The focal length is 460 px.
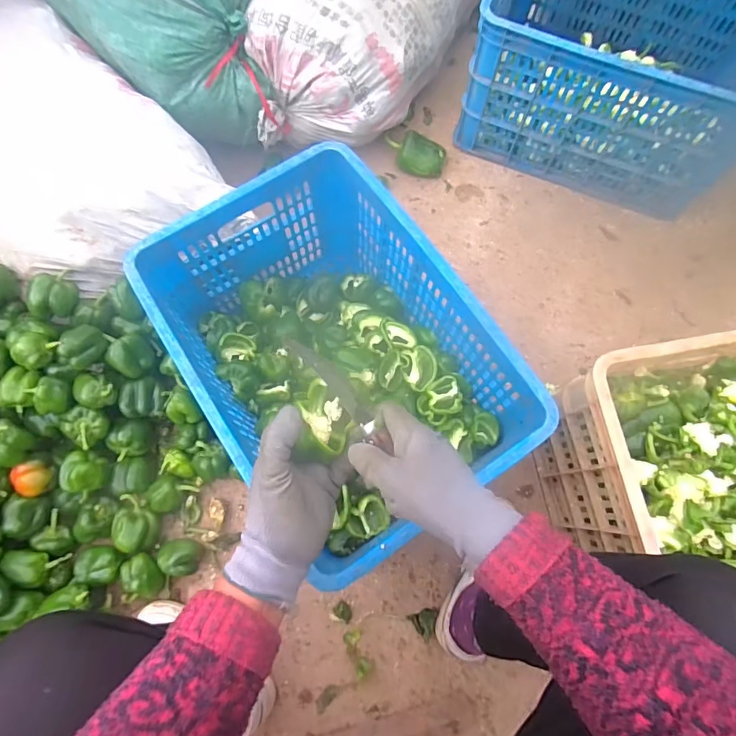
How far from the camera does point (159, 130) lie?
2.479 feet

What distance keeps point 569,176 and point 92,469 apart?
1039 mm

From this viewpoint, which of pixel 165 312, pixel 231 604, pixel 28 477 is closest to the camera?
pixel 231 604

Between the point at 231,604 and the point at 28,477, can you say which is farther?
the point at 28,477

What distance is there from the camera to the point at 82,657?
0.345m

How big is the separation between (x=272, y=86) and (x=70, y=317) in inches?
20.85

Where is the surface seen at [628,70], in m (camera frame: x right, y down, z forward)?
(0.406, -0.465, 0.717)

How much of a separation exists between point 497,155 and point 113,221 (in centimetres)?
75.3

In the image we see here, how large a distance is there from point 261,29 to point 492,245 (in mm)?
562

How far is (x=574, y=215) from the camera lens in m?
0.954

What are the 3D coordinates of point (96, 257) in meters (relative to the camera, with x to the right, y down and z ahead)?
(-0.432, -0.175, 0.731)

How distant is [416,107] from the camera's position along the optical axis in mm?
1033

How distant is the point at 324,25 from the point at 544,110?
41.7cm

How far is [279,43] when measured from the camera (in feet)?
2.574

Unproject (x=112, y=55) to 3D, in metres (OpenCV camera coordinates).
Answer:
(-0.436, -0.533, 0.782)

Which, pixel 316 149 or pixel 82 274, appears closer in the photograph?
pixel 316 149

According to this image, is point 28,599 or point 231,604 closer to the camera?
point 231,604

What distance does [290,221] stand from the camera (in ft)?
2.439

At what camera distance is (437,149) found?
94.7cm

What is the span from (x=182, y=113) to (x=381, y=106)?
1.189 feet

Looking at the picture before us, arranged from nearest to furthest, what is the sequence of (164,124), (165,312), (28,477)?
(165,312) → (28,477) → (164,124)

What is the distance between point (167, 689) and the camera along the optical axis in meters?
0.303

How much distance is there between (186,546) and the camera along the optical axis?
2.434ft
